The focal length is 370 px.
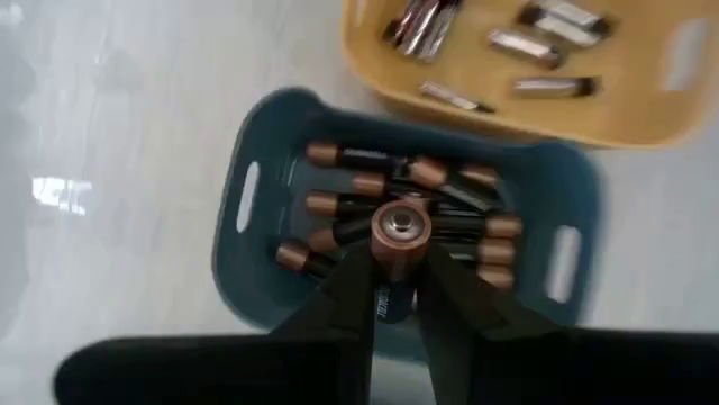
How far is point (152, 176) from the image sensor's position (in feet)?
0.70

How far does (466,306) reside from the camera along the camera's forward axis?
0.225 feet

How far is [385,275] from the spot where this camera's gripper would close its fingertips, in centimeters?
1.4

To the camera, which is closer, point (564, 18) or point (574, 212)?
point (574, 212)

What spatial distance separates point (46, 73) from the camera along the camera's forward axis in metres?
0.22

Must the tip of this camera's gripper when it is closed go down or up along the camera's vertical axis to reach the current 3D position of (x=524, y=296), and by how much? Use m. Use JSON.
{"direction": "down", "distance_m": 0.026}

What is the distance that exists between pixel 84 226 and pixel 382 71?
19.7 cm

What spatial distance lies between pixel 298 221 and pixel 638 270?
188 mm

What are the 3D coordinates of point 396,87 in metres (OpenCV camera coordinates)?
(0.021, -0.065, 0.204)

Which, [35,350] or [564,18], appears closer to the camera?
[564,18]

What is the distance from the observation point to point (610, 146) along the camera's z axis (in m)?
0.14

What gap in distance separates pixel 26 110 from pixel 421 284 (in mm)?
261

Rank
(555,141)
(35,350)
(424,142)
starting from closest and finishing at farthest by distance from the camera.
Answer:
(555,141), (424,142), (35,350)

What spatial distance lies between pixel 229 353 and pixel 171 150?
0.21 meters

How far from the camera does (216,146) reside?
0.21m

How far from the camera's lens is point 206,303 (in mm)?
212

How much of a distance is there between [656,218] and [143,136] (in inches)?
11.51

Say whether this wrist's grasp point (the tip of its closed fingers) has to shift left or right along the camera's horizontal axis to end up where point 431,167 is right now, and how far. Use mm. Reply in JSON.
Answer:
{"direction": "right", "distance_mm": 25}

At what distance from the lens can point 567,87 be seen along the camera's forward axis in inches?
7.70

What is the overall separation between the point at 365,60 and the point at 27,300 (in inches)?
9.67

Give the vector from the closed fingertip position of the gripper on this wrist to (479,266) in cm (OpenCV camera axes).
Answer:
(5.1, 1.3, 8.0)

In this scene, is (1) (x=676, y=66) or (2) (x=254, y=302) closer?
(2) (x=254, y=302)

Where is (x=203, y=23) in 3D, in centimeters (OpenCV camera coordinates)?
(-9.0, -10.5, 21.2)

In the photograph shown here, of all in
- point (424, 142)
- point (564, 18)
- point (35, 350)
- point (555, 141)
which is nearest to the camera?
point (555, 141)

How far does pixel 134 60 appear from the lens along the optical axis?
0.21 metres

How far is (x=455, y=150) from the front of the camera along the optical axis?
0.17 meters

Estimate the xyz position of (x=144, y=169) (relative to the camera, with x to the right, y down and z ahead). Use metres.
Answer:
(-0.126, -0.021, 0.214)
